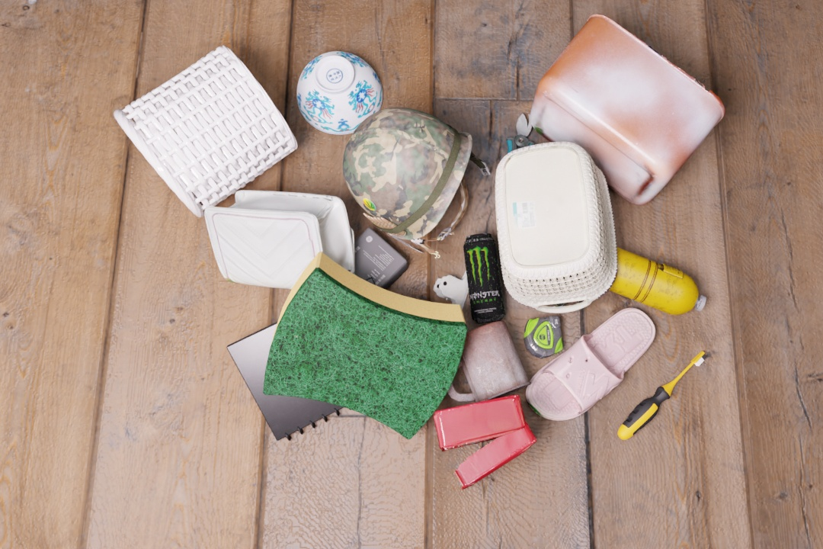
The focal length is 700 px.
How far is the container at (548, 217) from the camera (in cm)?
105.6
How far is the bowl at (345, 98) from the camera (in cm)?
115.0
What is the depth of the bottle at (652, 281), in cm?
110.8
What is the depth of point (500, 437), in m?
0.942
